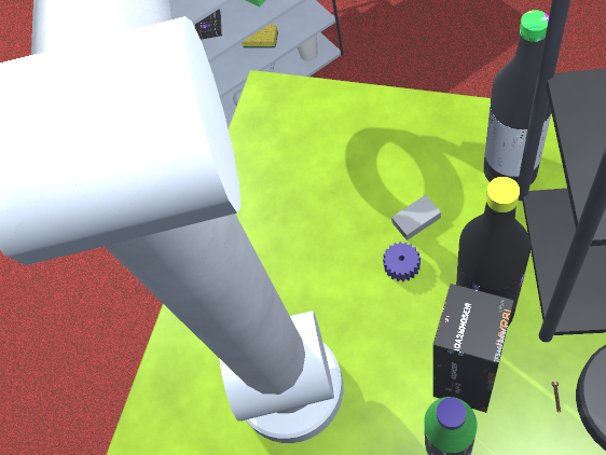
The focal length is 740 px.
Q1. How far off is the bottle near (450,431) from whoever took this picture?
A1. It's roughly 773mm from the lens.

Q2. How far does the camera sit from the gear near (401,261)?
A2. I'd estimate 989mm.

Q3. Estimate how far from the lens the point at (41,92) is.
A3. About 338mm.

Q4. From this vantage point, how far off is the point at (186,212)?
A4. It's roughly 360mm from the lens.

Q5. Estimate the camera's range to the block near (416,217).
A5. 1022mm or so.

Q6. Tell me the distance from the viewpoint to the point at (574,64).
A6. Estimated at 1941mm.

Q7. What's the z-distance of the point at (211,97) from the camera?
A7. Somewhere near 389mm.

